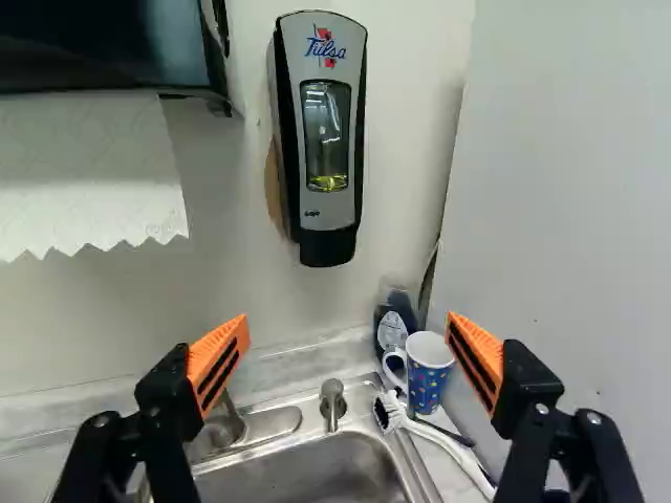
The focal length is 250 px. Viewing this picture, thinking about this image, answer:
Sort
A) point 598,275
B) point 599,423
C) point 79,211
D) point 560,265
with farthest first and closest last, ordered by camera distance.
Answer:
point 560,265 > point 598,275 > point 79,211 > point 599,423

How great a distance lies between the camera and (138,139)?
18.5cm

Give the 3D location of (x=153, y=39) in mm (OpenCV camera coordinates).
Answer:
(-109, -127, 137)

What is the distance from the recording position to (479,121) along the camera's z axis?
1.198 ft

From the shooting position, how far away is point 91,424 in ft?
0.315

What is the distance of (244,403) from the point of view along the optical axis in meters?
0.516

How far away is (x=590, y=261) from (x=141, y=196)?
41.9 cm

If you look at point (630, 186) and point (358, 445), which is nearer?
point (630, 186)

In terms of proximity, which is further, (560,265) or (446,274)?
(446,274)

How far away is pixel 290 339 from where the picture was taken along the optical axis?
0.541 meters

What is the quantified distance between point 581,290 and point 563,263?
3.3 cm

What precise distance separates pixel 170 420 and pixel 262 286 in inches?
14.91

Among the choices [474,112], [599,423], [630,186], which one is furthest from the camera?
[474,112]

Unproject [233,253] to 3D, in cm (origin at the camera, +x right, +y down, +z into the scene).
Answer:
(-19.1, -1.6, 42.8)

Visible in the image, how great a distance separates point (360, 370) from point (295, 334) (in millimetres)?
179

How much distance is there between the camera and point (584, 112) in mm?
240

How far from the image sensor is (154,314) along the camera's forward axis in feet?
1.412

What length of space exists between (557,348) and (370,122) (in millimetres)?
397

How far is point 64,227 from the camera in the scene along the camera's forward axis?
0.189 m

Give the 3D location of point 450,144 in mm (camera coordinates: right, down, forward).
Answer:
(191, -215, 452)

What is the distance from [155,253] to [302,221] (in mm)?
247

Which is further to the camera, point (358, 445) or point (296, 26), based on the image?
point (358, 445)

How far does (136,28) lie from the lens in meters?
0.133
